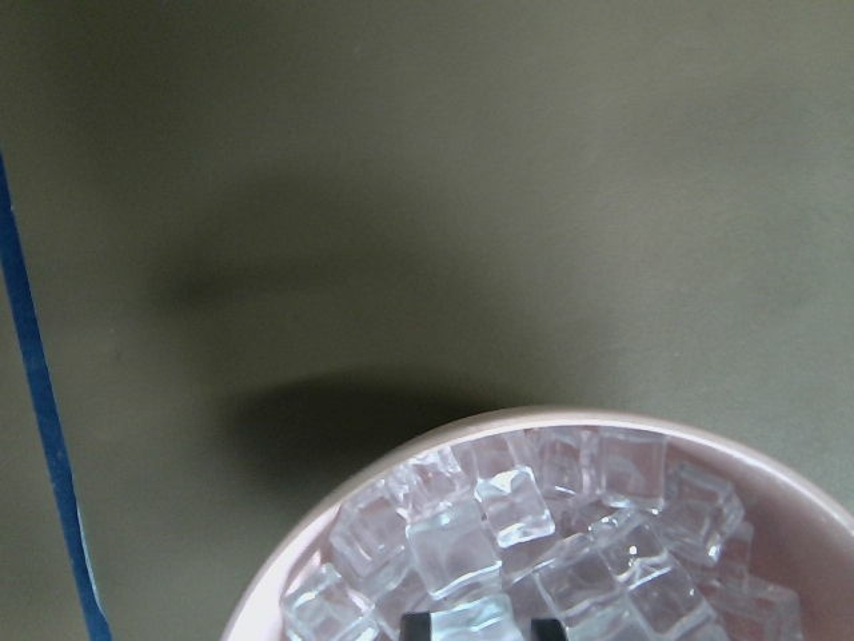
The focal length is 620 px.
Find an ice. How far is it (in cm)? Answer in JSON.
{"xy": [630, 466], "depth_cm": 19.7}
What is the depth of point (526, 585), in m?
0.200
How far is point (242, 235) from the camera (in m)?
0.252
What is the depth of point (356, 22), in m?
0.243
